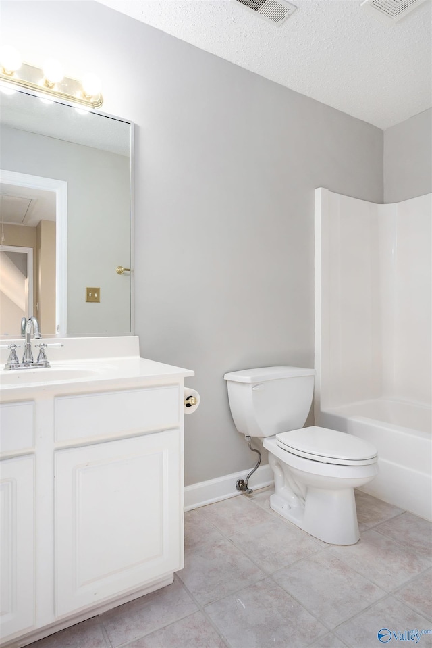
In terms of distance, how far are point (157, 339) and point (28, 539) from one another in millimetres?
1002

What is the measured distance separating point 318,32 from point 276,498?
236 cm

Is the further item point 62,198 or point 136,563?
point 62,198

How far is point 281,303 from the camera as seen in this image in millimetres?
2363

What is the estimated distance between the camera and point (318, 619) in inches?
50.3

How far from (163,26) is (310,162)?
113cm

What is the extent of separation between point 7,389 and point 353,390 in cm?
226

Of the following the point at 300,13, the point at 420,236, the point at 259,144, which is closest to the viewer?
the point at 300,13

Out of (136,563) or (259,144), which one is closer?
(136,563)

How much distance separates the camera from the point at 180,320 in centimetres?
197

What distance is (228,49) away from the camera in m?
2.03

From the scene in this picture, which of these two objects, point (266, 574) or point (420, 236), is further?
point (420, 236)

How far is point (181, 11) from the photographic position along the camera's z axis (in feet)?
5.80

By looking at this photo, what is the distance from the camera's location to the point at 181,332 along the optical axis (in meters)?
1.97

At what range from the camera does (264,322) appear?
7.52ft

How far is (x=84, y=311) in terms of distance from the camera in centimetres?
171

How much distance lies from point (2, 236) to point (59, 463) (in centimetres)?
94

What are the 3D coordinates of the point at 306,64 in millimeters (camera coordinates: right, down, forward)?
(505, -1442, 2152)

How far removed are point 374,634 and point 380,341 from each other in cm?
200

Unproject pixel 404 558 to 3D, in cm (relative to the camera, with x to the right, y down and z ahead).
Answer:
(79, 98, 161)

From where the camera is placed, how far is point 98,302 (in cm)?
173

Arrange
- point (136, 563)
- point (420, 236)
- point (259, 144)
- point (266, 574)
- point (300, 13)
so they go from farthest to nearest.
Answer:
point (420, 236) → point (259, 144) → point (300, 13) → point (266, 574) → point (136, 563)

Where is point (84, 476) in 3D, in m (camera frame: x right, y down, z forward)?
(-0.40, 0.46, 1.17)
